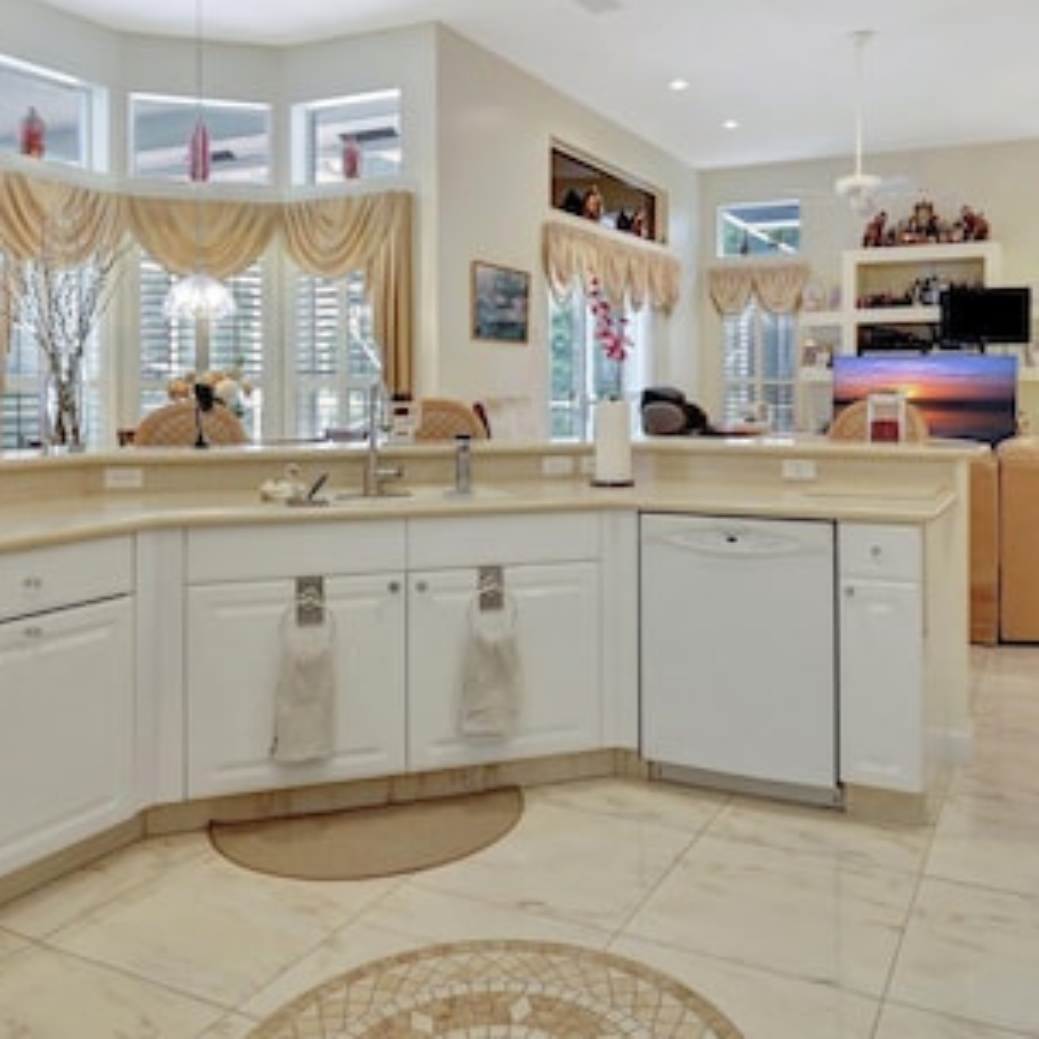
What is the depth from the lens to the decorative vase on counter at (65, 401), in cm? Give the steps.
Opposite edges: (64, 364), (66, 451)
True span across the view ≈ 32.4 cm
Apparent span = √((66 − 64)² + (451 − 364)²) = 87 px
Focal length ≈ 1030 px
Distance = focal length × true span ÷ apparent span = 1030 × 32.4 ÷ 87 = 383.6 cm
